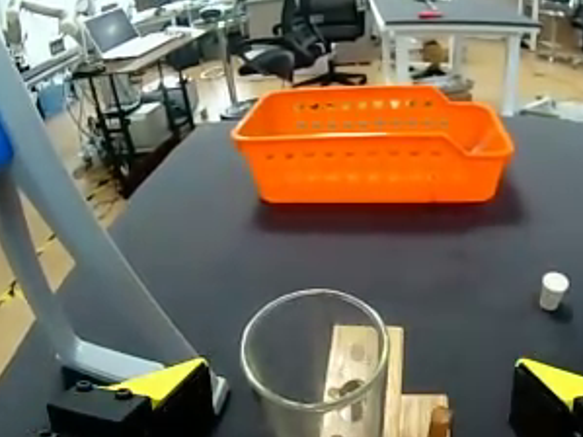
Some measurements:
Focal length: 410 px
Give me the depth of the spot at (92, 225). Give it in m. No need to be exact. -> Roughly 0.20 meters
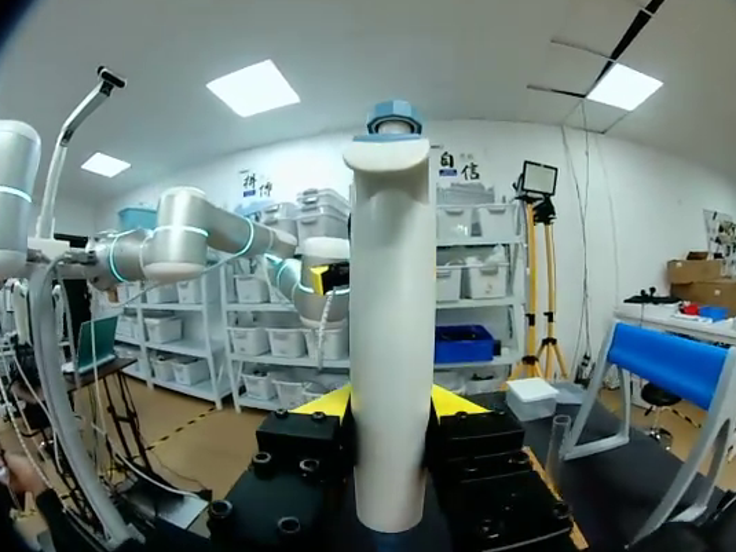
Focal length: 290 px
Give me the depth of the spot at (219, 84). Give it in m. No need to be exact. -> Roughly 1.63 meters
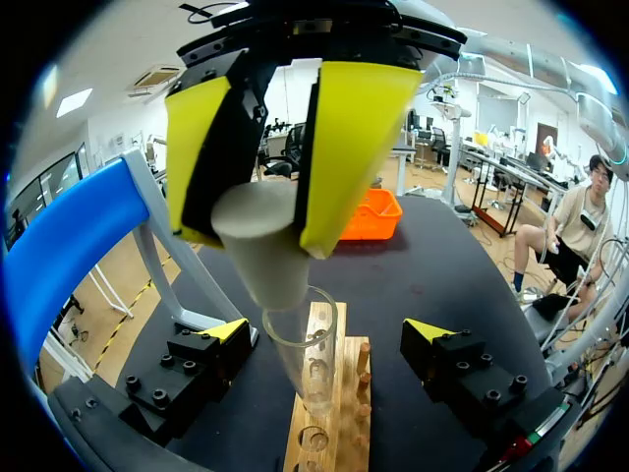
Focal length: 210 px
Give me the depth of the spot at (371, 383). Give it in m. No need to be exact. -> Roughly 0.20 meters
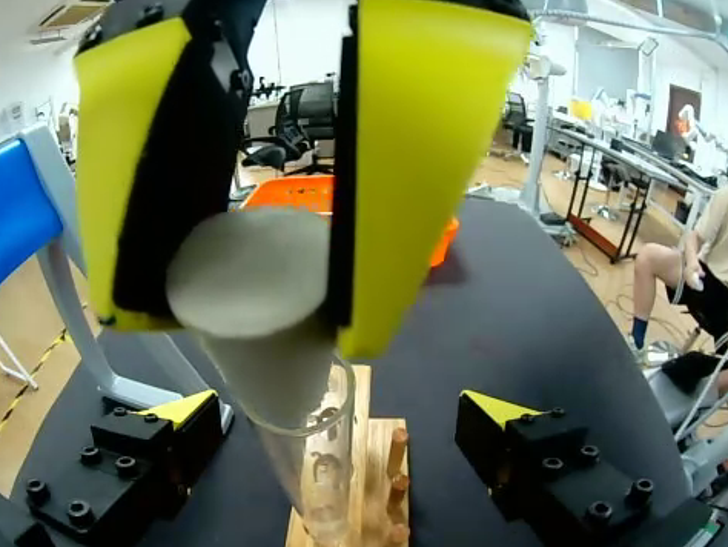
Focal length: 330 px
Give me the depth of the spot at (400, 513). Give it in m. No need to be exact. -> Roughly 0.18 meters
